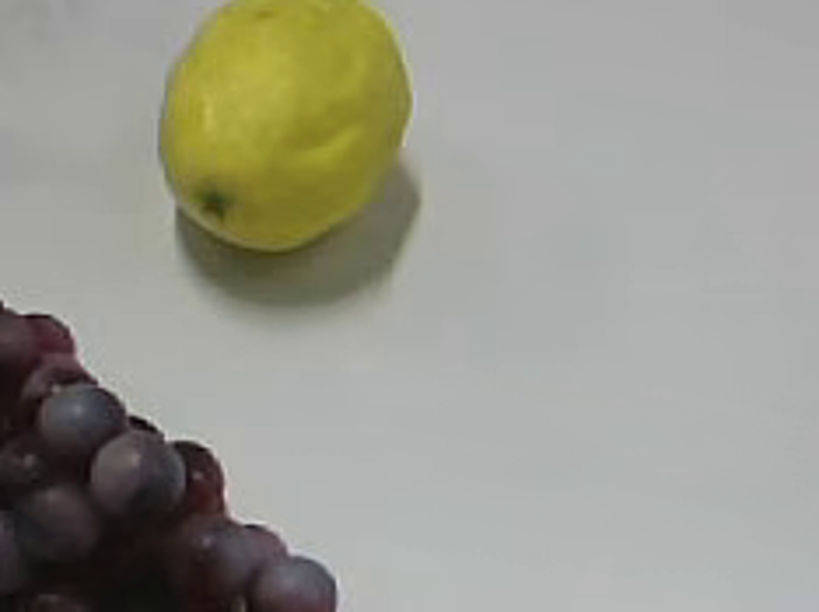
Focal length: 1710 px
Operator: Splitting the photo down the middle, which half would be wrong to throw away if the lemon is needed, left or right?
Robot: left
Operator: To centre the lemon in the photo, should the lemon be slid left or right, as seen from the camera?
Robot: right
